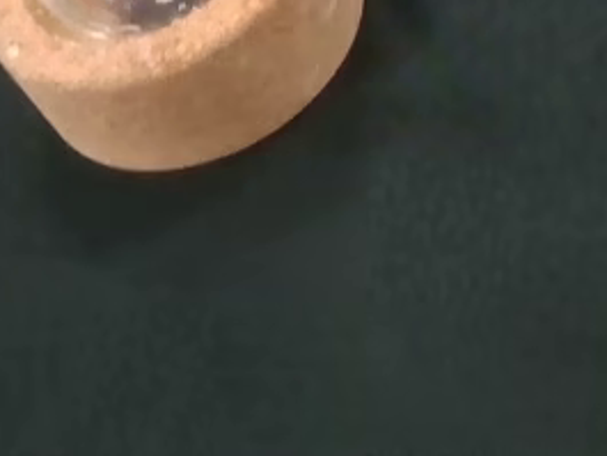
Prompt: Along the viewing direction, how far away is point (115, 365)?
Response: 27.9 centimeters, roughly.

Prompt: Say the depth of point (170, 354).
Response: Depth: 27.5 centimeters.

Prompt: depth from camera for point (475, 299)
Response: Close to 25.7 centimeters.

